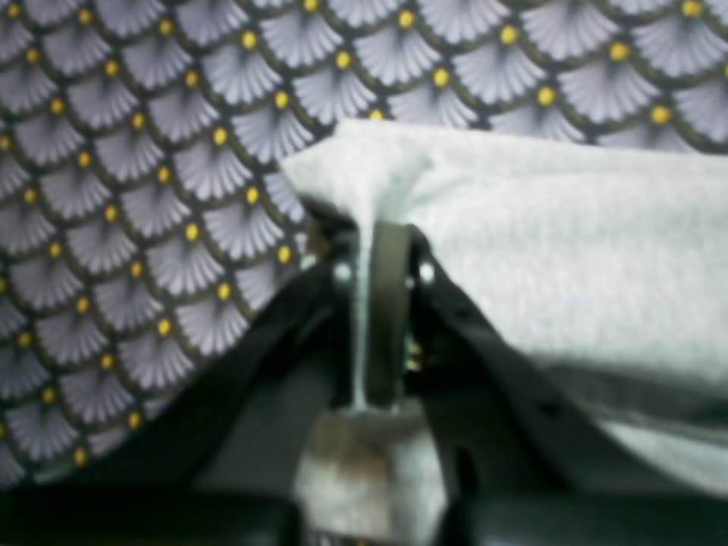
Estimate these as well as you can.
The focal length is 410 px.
camera distance: the surface at (504,316) less than the surface at (96,49)?
yes

camera distance: the surface at (56,214) less than the surface at (350,466)?
no

camera distance: the surface at (146,167) less than the surface at (678,112)?
no

Depth estimate for the surface at (76,304), please. Reply in plain English.
From the lens, the surface at (76,304) is about 16.9 cm away.

Give an estimate of the distance between the surface at (350,466) and the surface at (76,304). Reply in plain English.
The distance separating the surface at (350,466) and the surface at (76,304) is roughly 12.8 cm.

